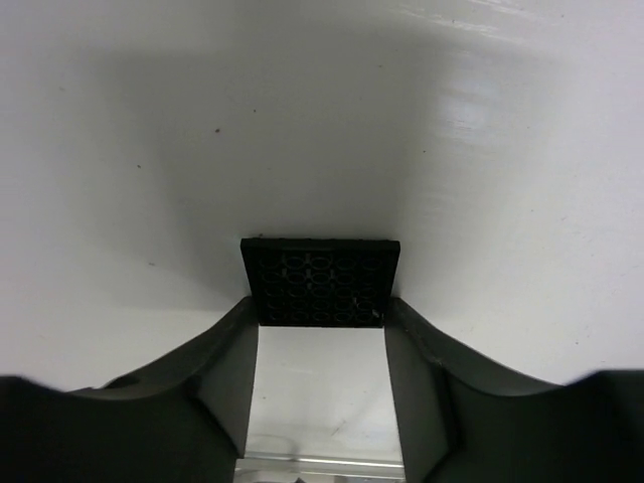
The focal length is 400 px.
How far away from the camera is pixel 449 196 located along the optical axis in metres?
0.105

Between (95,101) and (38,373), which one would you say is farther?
(38,373)

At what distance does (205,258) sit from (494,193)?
0.087 meters

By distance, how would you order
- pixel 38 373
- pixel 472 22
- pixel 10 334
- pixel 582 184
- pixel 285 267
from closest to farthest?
pixel 472 22 < pixel 582 184 < pixel 285 267 < pixel 10 334 < pixel 38 373

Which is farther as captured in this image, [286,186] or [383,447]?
[383,447]

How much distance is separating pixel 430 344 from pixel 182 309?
0.097 m

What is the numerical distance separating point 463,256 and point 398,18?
7.4 cm

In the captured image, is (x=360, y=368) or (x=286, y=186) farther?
(x=360, y=368)

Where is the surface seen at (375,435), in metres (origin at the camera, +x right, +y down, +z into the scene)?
(0.031, 0.128, 0.266)

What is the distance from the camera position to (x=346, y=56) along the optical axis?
78 millimetres

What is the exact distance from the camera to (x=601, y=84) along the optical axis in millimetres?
81

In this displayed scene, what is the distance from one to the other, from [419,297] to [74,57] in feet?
0.385

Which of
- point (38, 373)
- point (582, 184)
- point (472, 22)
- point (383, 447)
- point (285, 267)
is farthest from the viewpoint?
point (383, 447)

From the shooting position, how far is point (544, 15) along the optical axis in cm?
7.1

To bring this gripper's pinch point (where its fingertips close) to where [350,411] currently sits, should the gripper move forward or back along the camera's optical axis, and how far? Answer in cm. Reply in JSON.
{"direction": "forward", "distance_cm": 8.1}

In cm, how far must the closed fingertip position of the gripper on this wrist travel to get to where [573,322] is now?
9.8

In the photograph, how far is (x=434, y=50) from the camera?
0.077 meters

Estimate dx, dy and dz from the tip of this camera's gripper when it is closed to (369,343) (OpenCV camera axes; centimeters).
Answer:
(2.0, 1.9, 1.8)

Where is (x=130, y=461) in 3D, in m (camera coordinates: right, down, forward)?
(-0.027, 0.029, 0.053)

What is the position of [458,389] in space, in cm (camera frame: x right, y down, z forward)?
(2.1, 2.3, 6.4)

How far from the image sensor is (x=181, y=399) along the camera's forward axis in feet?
0.206

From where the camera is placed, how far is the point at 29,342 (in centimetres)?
17.2

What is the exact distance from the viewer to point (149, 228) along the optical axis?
0.116 m

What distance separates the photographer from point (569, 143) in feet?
0.301

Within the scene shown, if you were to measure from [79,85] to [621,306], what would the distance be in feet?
0.590

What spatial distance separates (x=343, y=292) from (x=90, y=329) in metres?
0.110

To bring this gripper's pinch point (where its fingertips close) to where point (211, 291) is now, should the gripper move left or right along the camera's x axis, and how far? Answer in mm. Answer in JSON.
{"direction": "left", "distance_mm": 39}
